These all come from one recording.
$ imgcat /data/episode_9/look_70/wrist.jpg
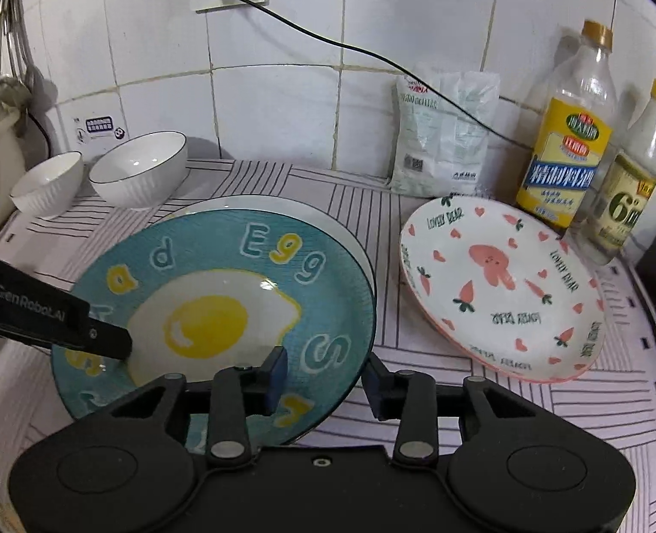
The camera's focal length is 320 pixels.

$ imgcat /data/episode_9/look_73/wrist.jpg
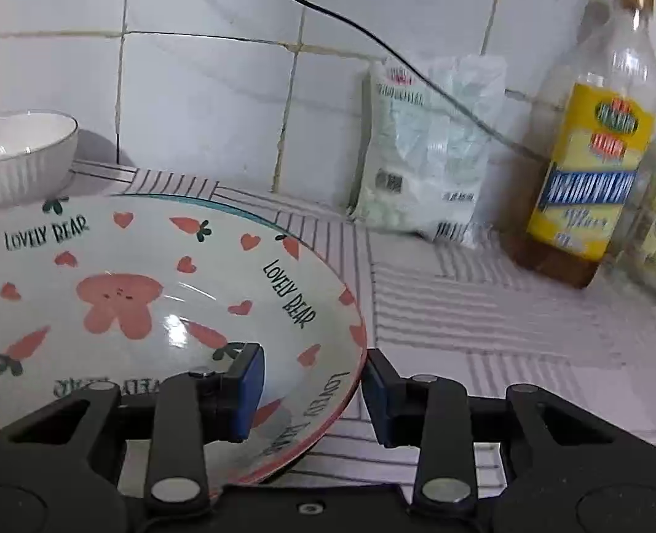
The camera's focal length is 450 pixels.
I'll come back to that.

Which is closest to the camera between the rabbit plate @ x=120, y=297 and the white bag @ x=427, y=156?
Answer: rabbit plate
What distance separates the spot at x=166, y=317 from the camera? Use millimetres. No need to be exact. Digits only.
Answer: 193
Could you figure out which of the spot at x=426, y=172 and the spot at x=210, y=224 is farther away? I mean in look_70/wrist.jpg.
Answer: spot at x=426, y=172
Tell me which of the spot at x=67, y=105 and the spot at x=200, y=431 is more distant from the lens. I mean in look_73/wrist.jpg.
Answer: spot at x=67, y=105
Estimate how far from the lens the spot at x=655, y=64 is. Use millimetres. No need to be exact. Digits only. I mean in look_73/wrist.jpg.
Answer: 273
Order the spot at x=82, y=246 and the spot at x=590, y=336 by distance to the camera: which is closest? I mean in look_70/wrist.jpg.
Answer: spot at x=590, y=336
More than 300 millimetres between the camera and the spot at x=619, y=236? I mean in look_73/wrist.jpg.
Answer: yes
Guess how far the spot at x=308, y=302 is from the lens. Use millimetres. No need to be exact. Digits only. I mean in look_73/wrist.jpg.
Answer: 185
